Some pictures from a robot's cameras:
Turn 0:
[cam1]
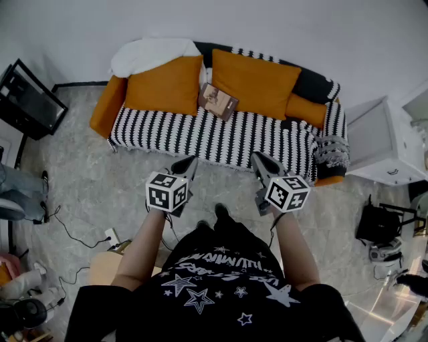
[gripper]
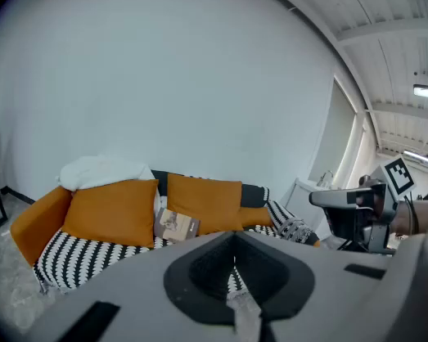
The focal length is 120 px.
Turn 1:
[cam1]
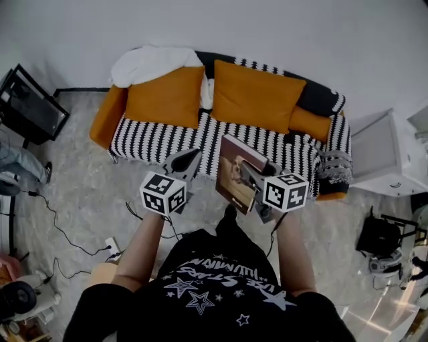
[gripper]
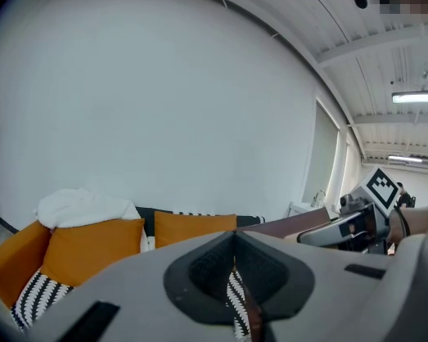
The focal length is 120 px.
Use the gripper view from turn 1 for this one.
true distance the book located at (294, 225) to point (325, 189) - 2733 mm
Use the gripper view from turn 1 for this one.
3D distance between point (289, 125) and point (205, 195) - 1102 mm
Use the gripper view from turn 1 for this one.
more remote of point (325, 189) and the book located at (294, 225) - point (325, 189)
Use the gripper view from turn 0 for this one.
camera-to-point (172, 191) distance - 765 mm
